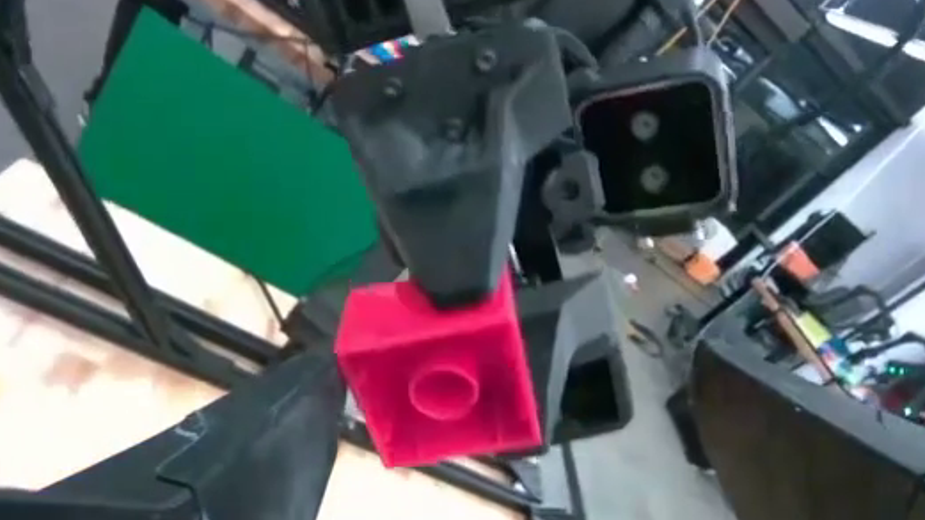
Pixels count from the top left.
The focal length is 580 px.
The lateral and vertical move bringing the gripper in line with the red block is 0.018 m to the left and 0.005 m up.
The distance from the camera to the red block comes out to 0.102 m.
